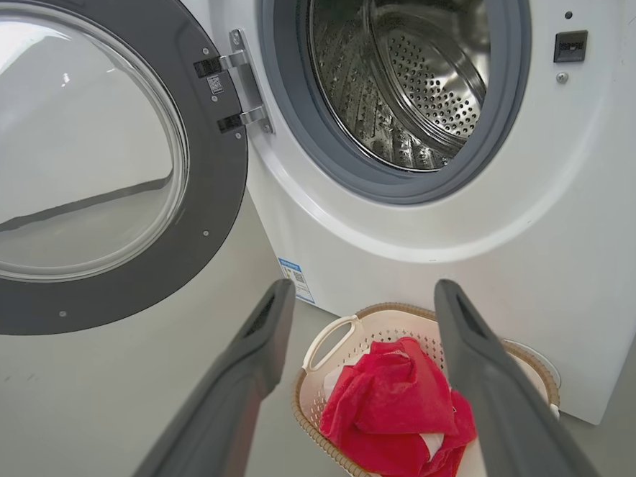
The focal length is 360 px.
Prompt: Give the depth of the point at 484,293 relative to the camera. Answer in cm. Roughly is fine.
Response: 43 cm.

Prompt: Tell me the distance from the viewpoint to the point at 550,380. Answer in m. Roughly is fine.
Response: 0.37 m.

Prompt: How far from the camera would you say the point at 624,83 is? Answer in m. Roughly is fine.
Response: 0.24 m.

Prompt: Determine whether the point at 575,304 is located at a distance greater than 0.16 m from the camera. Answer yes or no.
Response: Yes.

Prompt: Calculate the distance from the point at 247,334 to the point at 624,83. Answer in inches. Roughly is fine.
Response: 12 in.

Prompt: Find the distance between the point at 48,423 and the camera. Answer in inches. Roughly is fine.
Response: 29 in.

